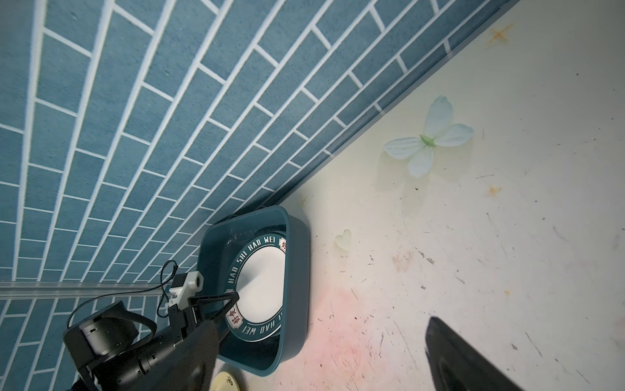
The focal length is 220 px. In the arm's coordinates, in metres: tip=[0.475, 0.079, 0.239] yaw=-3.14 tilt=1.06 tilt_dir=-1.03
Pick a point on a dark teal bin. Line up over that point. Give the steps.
Dark teal bin: pixel (257, 357)
Where the gripper would land: (451, 311)
Error right in the image ≈ -0.293 m
Error up in the image ≈ -0.076 m
Image right, in the arm's axes = (cos(yaw), sin(yaw)) = (cos(-3.14), sin(-3.14)) = (-1.000, -0.002)
Image up, in the arm's axes = (-sin(yaw), cos(yaw)) = (0.002, -1.000)
Move = error right · image right + error up · image up = -0.293 · (-1.000, -0.002) + (-0.076) · (0.002, -1.000) = (0.293, 0.077) m
Target = tip + move = (0.475, 0.079) + (0.293, 0.077) = (0.768, 0.156) m
Length of the move = √(0.293² + 0.077²) = 0.303 m
Already lined up (within 0.02 m)? 0.303 ≥ 0.02, so no
